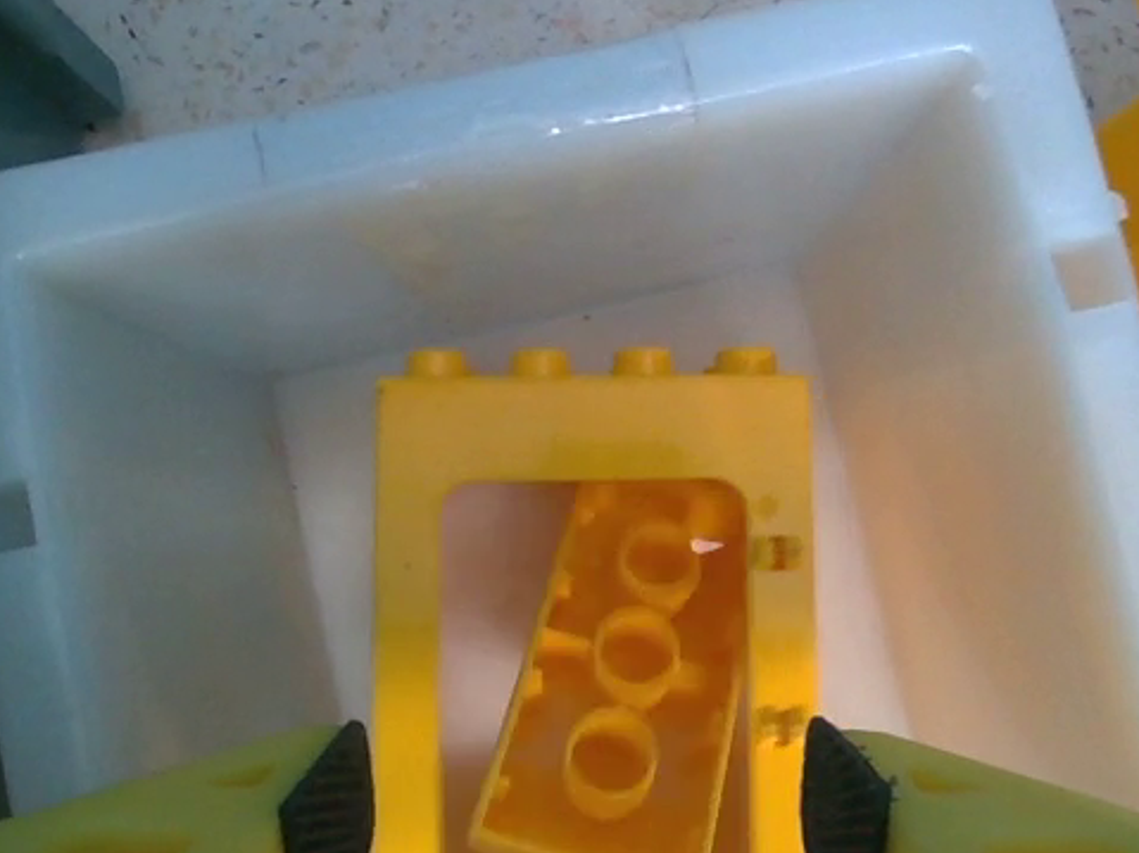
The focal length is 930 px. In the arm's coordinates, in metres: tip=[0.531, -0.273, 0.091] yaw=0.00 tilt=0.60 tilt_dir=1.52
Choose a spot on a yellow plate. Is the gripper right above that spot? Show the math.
Yellow plate: pixel (612, 735)
Going straight down, the gripper lands at: (581, 708)
Gap right in the picture ≈ 0.005 m
Gap up in the picture ≈ -0.004 m
Picture right, in the arm's axes = (cos(yaw), sin(yaw)) = (cos(0.00), sin(0.00)) = (1.000, 0.000)
Picture up, in the arm's axes = (-sin(yaw), cos(yaw)) = (0.000, 1.000)
Move = gap right * picture right + gap up * picture up = 0.005 * (1.000, 0.000) + (-0.004) * (0.000, 1.000) = (0.005, -0.004) m
New position = tip + move = (0.531, -0.273) + (0.005, -0.004) = (0.536, -0.277) m
Distance to move = sqrt(0.005^2 + (-0.004)^2) = 0.006 m
Lined up (within 0.02 m)? 0.006 < 0.02, so yes
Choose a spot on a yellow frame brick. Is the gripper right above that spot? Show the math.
Yellow frame brick: pixel (410, 652)
Going straight down, the gripper lands at: (581, 708)
Gap right in the picture ≈ -0.024 m
Gap up in the picture ≈ 0.008 m
Picture right, in the arm's axes = (cos(yaw), sin(yaw)) = (cos(0.00), sin(0.00)) = (1.000, 0.000)
Picture up, in the arm's axes = (-sin(yaw), cos(yaw)) = (0.000, 1.000)
Move = gap right * picture right + gap up * picture up = -0.024 * (1.000, 0.000) + 0.008 * (0.000, 1.000) = (-0.024, 0.008) m
New position = tip + move = (0.531, -0.273) + (-0.024, 0.008) = (0.507, -0.265) m
Distance to move = sqrt((-0.024)^2 + 0.008^2) = 0.025 m
Lined up (within 0.02 m)? 0.025 >= 0.02, so no
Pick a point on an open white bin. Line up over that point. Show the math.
Open white bin: pixel (457, 177)
Going straight down, the gripper lands at: (581, 708)
Gap right in the picture ≈ -0.014 m
Gap up in the picture ≈ 0.061 m
Picture right, in the arm's axes = (cos(yaw), sin(yaw)) = (cos(0.00), sin(0.00)) = (1.000, 0.000)
Picture up, in the arm's axes = (-sin(yaw), cos(yaw)) = (0.000, 1.000)
Move = gap right * picture right + gap up * picture up = -0.014 * (1.000, 0.000) + 0.061 * (0.000, 1.000) = (-0.014, 0.061) m
New position = tip + move = (0.531, -0.273) + (-0.014, 0.061) = (0.517, -0.212) m
Distance to move = sqrt((-0.014)^2 + 0.061^2) = 0.063 m
Lined up already (within 0.02 m)? 0.063 >= 0.02, so no
